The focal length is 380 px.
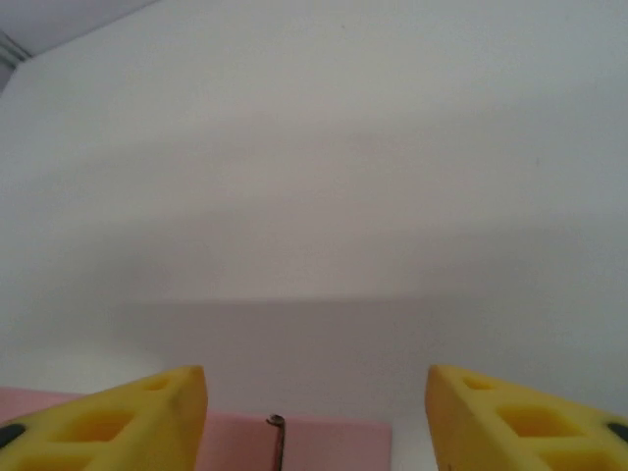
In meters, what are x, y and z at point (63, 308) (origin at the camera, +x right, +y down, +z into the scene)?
(-0.206, 0.060, 0.310)

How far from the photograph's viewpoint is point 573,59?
0.712 ft

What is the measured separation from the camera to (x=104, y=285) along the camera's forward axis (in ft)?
0.99

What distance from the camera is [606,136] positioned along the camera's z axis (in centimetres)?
19.1

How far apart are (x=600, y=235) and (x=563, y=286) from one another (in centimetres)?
3.0

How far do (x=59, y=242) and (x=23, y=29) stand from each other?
506 mm

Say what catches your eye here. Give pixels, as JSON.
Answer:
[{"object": "box", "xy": [324, 444]}]

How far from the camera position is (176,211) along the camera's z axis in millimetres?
303

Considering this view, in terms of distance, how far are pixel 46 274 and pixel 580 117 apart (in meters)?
0.42

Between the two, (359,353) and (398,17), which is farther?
(398,17)

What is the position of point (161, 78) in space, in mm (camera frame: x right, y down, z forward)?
(-165, -166, 406)

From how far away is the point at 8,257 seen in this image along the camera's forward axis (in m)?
0.38

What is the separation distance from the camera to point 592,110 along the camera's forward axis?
20.0 cm

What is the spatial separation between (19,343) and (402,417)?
1.042 ft

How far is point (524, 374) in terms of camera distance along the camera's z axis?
0.16m

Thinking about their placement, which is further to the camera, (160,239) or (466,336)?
(160,239)

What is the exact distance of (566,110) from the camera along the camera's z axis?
8.10 inches

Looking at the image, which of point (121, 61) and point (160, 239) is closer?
point (160, 239)
